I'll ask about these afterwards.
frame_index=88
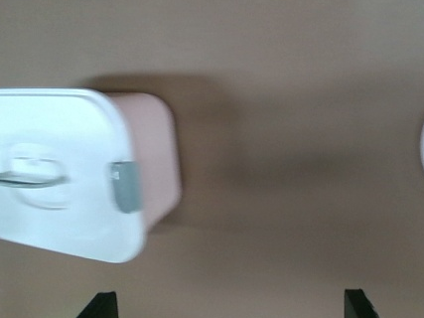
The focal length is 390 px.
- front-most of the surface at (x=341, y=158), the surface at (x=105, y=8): the surface at (x=341, y=158)
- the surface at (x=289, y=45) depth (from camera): 489 mm
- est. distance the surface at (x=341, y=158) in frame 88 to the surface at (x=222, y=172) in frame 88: 184 mm
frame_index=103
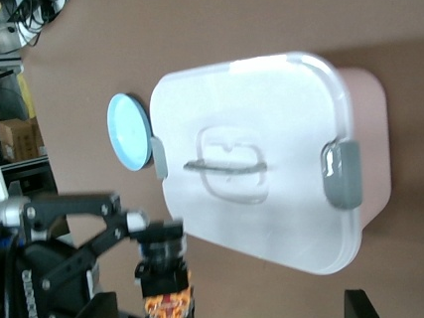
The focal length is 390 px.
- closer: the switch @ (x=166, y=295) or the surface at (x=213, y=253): the switch @ (x=166, y=295)
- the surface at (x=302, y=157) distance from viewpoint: 384 mm
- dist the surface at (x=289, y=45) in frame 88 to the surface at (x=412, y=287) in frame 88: 368 mm
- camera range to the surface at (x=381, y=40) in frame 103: 441 mm
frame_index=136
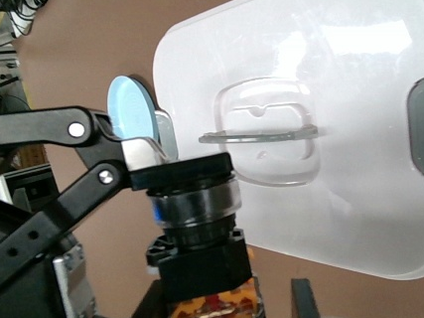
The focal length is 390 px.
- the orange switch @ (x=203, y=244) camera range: 142 mm
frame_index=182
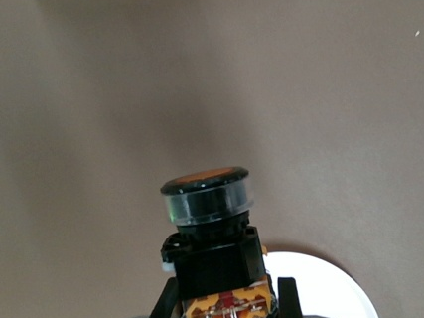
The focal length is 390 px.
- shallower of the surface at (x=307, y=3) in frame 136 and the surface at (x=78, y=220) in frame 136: the surface at (x=78, y=220) in frame 136
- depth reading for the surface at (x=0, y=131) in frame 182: 405 mm
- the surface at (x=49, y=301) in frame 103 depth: 290 mm
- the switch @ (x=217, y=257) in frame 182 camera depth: 136 mm
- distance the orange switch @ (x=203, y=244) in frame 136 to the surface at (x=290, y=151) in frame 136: 202 mm
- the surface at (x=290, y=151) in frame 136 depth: 328 mm
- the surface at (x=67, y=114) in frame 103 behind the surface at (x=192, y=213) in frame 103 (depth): 688 mm
